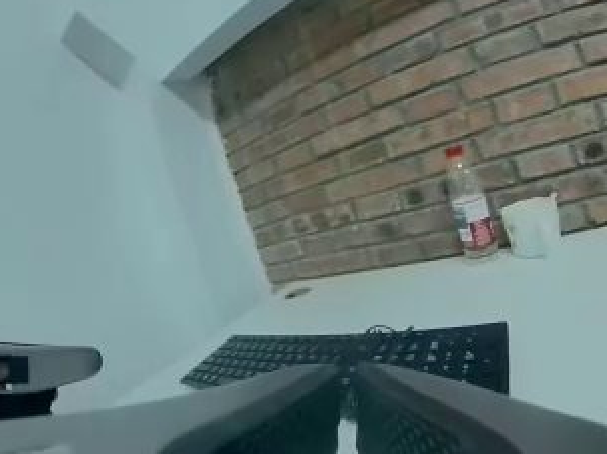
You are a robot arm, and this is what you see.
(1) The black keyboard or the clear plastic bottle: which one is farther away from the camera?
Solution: clear plastic bottle
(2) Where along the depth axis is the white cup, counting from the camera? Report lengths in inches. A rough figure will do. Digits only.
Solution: 18
